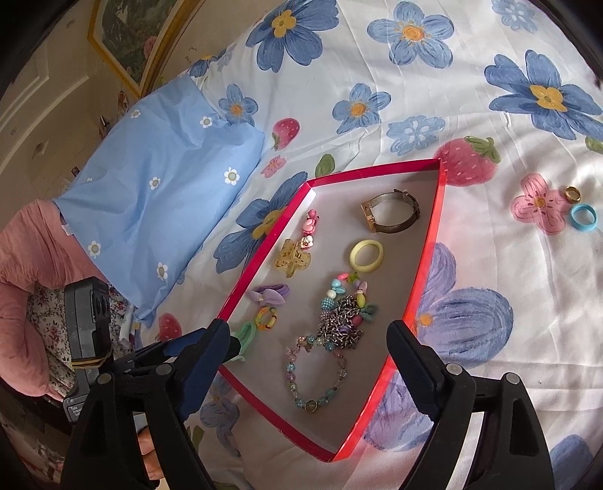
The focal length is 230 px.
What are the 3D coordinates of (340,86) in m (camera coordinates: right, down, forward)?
(0.079, -0.398, 0.425)

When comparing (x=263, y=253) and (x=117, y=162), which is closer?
(x=263, y=253)

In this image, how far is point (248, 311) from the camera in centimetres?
28.6

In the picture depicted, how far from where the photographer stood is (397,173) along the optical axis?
0.830 ft

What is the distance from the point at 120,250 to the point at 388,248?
71.7cm

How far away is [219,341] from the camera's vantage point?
95 millimetres

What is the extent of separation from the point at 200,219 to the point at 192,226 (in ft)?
0.091

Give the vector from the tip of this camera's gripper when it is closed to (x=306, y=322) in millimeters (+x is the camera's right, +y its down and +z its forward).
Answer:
(0, 26, 93)

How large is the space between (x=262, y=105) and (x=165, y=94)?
45.9 centimetres

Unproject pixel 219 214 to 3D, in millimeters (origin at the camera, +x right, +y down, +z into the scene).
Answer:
(-231, -118, 588)

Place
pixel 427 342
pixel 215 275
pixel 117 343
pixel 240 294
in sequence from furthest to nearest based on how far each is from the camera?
pixel 117 343 → pixel 215 275 → pixel 240 294 → pixel 427 342

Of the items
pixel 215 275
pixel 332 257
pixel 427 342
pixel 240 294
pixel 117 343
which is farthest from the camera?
pixel 117 343

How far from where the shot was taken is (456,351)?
128 millimetres

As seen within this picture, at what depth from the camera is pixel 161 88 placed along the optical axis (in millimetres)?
616

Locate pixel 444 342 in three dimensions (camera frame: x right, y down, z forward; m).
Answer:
(0.100, 0.060, 0.138)

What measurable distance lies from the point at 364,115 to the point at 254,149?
355 mm

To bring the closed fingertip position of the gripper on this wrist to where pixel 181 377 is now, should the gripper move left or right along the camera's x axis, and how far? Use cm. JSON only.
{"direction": "left", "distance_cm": 4.5}

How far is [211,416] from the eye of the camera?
22.3cm

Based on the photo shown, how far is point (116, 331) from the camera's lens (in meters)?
0.582

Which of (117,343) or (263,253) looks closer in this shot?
(263,253)

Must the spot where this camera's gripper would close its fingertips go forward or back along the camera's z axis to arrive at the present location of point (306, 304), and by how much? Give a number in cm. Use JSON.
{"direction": "forward", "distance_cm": 10.6}

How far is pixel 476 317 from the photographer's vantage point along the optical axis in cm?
13.1

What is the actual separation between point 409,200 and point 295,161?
370 millimetres

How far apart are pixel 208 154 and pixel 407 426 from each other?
2.443ft

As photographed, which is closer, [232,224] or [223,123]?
[232,224]

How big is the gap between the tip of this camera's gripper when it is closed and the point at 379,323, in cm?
7.4

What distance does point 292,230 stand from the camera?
336 mm
